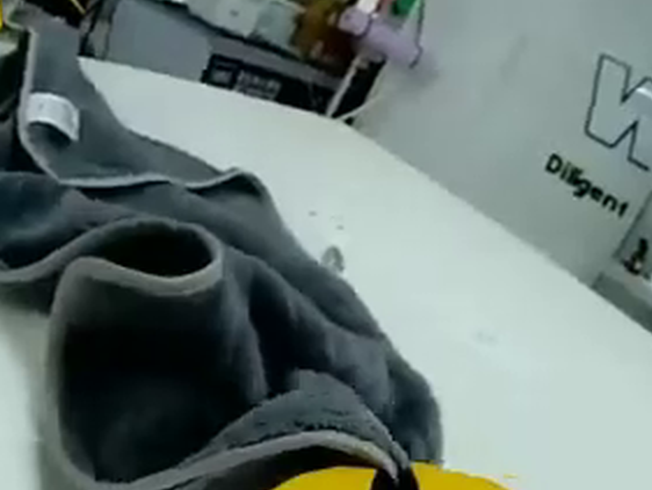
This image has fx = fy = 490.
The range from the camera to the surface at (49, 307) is 0.22 m.
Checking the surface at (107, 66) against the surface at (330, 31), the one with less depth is the surface at (107, 66).
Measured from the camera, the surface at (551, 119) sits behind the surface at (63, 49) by 2.05 m.
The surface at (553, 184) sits 2.45 m from the camera.
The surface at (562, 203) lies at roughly 2.43 m from the camera.
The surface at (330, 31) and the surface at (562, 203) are 1.68 m apart.
